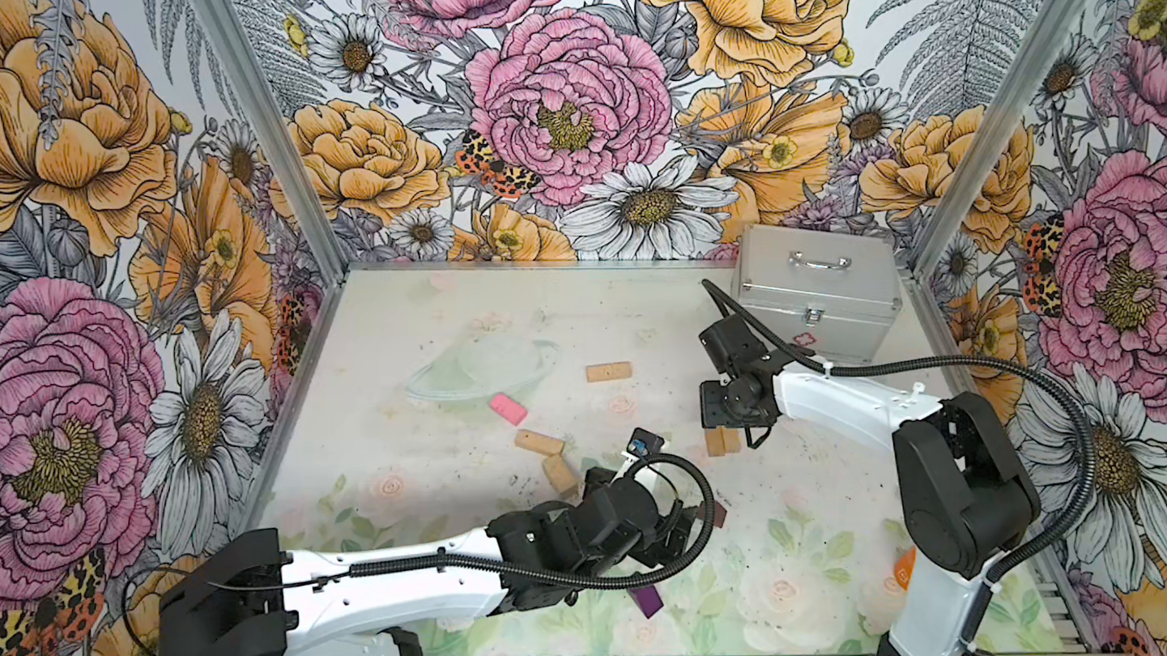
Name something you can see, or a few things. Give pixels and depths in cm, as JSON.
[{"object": "natural block behind yellow", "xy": [603, 372], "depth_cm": 105.9}]
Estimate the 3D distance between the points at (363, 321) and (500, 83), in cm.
51.0
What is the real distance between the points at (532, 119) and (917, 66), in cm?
61.6
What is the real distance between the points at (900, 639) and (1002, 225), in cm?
72.4
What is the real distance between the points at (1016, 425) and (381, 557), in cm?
99.3
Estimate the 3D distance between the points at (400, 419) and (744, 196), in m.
0.733
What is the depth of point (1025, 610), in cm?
82.7
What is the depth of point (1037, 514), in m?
0.517
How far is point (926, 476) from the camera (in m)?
0.499
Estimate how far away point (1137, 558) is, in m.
0.780
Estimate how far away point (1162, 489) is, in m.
0.747
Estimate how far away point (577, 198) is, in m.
1.155
